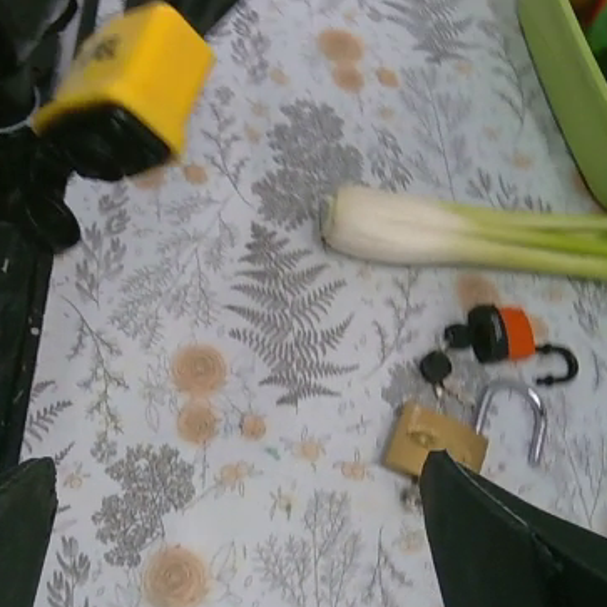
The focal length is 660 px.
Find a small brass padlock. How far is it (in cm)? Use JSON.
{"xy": [423, 430], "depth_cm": 46.3}
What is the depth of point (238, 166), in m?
0.55
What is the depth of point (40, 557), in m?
0.14
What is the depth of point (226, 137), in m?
0.56
